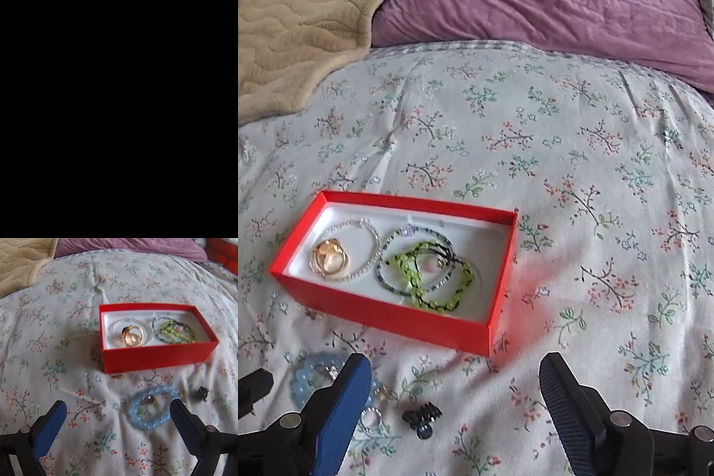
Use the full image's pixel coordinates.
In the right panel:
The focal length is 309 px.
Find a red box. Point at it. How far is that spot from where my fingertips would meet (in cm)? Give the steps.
Where the fingertips would meet: at (460, 364), depth ≈ 12.9 cm
Red box: at (387, 314), depth ≈ 20.6 cm
Ahead = object depth - fingertip depth = 20.6 - 12.9 = 7.7 cm
Right of the fingertips ≈ -5.0 cm
Down from the fingertips ≈ -1.3 cm
Straight-line distance = √(ahead² + right² + down²) = √(7.7² + (-5.0)² + (-1.3)²) = 9.3 cm
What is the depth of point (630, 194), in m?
0.274
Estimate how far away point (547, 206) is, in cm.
28.1
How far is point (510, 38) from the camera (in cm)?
45.2
